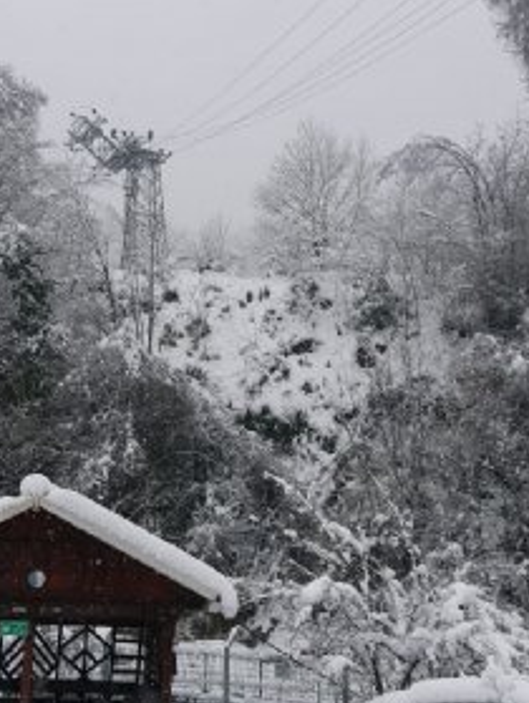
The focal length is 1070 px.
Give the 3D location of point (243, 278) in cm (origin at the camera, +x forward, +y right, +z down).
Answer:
(3456, -71, -233)

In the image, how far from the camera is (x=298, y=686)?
765 inches

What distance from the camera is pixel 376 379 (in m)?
26.6

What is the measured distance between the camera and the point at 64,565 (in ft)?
39.5

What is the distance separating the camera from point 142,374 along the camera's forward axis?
25426 mm

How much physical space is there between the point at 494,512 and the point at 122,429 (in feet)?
28.0

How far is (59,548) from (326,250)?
23.7 metres

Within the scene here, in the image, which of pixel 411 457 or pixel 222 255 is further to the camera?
pixel 222 255

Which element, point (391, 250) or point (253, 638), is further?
point (391, 250)

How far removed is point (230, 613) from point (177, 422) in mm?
13294

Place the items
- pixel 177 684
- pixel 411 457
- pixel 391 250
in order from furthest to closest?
1. pixel 391 250
2. pixel 411 457
3. pixel 177 684

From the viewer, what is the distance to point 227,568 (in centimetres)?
2382

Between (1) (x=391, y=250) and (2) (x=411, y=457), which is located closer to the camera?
(2) (x=411, y=457)

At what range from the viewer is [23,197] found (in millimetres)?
29602

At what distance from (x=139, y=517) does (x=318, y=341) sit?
9152 millimetres

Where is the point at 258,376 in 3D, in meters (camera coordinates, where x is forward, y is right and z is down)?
(29.60, -0.19, 0.70)

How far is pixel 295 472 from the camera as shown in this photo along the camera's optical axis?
1034 inches

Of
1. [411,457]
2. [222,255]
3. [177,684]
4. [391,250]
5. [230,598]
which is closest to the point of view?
[230,598]

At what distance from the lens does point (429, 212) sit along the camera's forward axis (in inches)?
1368

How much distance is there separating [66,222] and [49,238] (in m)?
1.08

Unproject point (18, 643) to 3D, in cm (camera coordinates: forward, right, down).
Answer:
(1486, -348, 416)

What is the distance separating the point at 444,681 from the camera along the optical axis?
38.6ft

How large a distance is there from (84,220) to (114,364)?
22.8 ft
